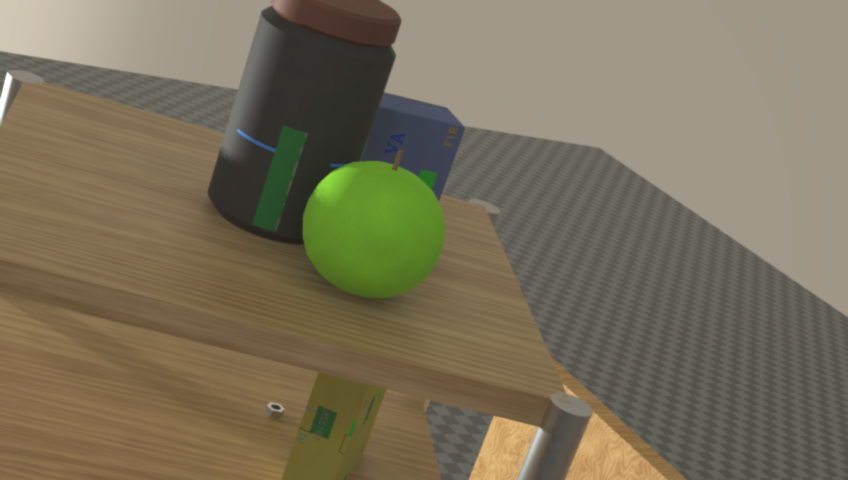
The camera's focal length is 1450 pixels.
### Quick one: depth of the jar at (301, 109)? Use a full sentence.
From where the picture was taken, the jar at (301, 109) is about 71.6 centimetres away.

### Identify whichever of the spot at (12, 369) and the spot at (715, 454) lies farther from the camera. Use a full sentence.
Between the spot at (12, 369) and the spot at (715, 454), the object deeper in the scene is the spot at (715, 454).

### Distance between the spot at (596, 442) and the jar at (301, 109) please
Use a full sentence.
The jar at (301, 109) lies at a distance from the spot at (596, 442) of about 51.4 centimetres.

### How much farther from the camera is the spot at (0, 85) than the spot at (523, 359)? Use a full sentence.
Measured from the camera, the spot at (0, 85) sits behind the spot at (523, 359) by 426.7 centimetres.

### Tell me the distance from the camera to the spot at (184, 353). Use a full sentence.
In this image, the depth of the spot at (184, 353) is roughly 89.5 centimetres.

### Which is nearest the camera out of the spot at (620, 267) and the spot at (596, 442)? Use a full sentence.
When the spot at (620, 267) and the spot at (596, 442) are compared by distance to the camera, the closer is the spot at (596, 442).

### How far is the spot at (715, 454) from the spot at (0, 85)? Use a full sentence.
The distance of the spot at (715, 454) from the spot at (0, 85) is about 269.7 centimetres.

